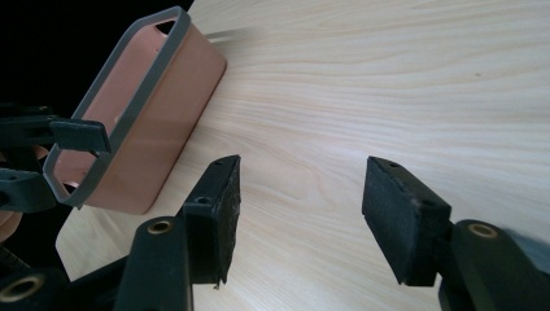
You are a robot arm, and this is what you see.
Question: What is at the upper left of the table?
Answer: It is a pink basket with a grey rim.

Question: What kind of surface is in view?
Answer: A pale wood-grain tabletop

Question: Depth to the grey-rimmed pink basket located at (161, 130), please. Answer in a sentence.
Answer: The grey-rimmed pink basket located at (161, 130) sits about 34.1 cm away.

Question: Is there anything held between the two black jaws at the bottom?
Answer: No, nothing is between them.

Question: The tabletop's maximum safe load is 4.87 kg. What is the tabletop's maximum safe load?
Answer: The tabletop's maximum safe load is 4.87 kg.

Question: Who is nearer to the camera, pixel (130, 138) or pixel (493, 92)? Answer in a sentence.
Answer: Pixel (493, 92) is the nearer one.

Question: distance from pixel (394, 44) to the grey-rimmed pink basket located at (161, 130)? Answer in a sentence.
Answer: That's roughly 26.8 cm.

